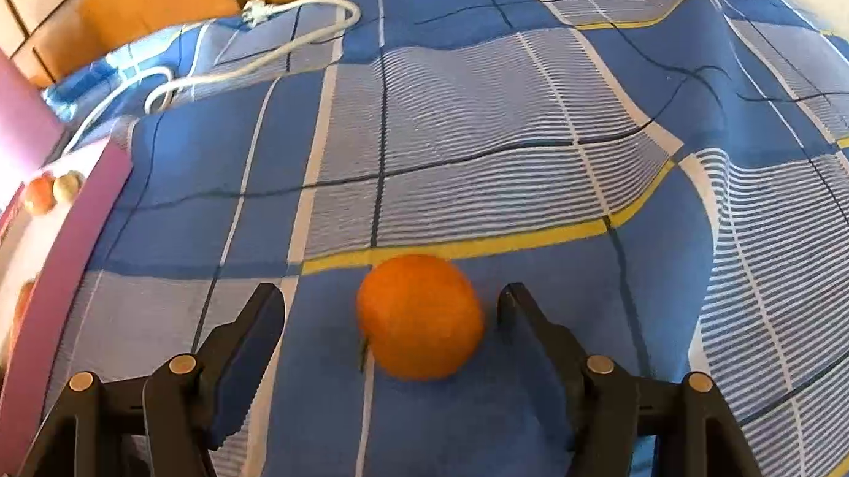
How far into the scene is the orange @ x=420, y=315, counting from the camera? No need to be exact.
10 centimeters
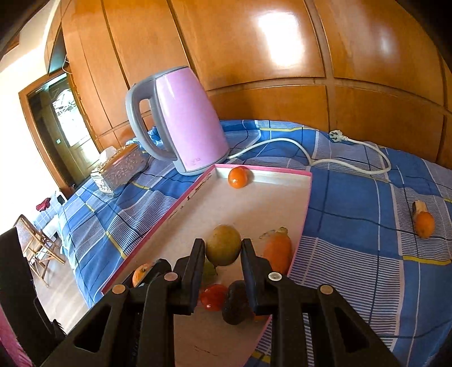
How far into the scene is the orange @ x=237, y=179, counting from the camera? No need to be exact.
29 centimeters
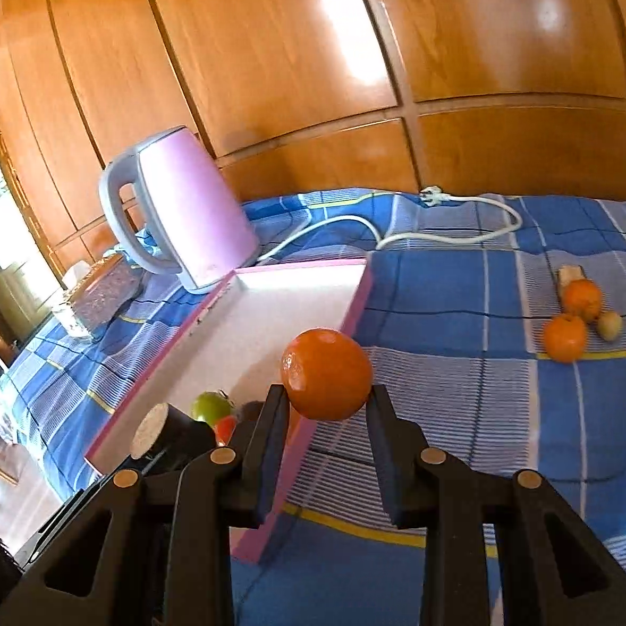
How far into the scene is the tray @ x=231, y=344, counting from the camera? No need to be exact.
34 centimeters
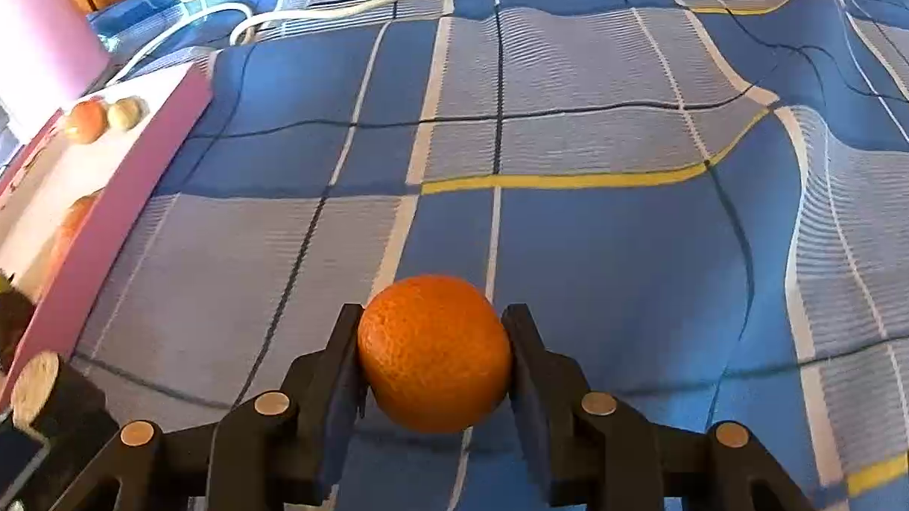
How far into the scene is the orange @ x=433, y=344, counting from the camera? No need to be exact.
9 centimeters
